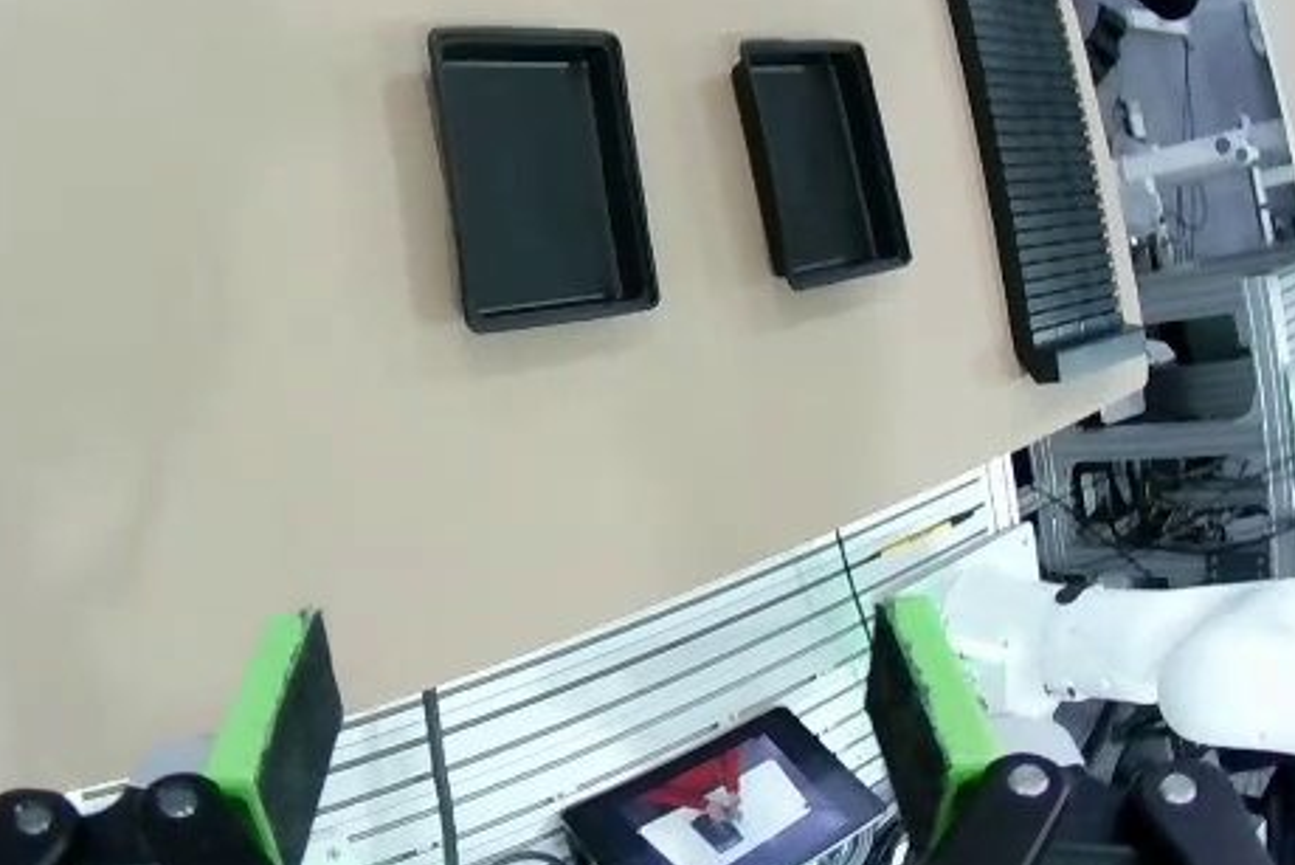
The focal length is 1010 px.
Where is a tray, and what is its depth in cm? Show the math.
Location: (817, 150)
Edges: (795, 44), (846, 281)
Size in pixels = sqrt((846 - 795)^2 + (281 - 44)^2) = 242 px
True size ≈ 19.2 cm
Distance = focal length * true size / size in pixels = 1010 * 19.2 / 242 = 80.1 cm
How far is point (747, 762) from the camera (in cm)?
82.6
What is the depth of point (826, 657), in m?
0.927
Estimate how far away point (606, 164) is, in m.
0.680
